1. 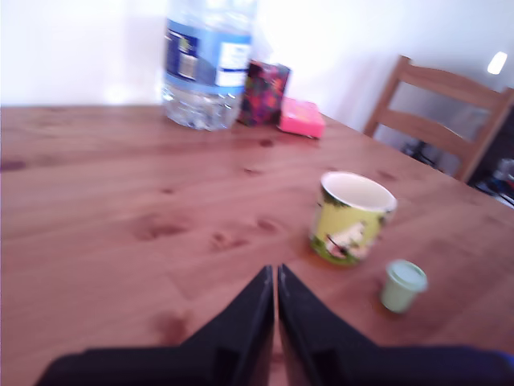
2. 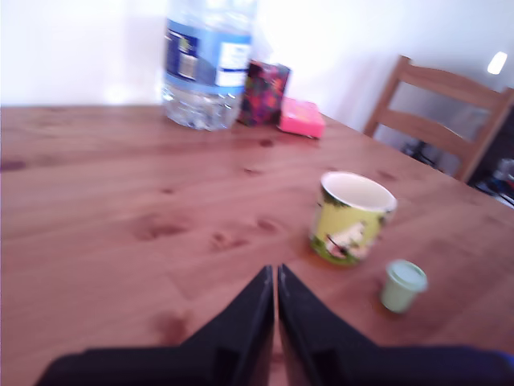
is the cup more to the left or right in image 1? right
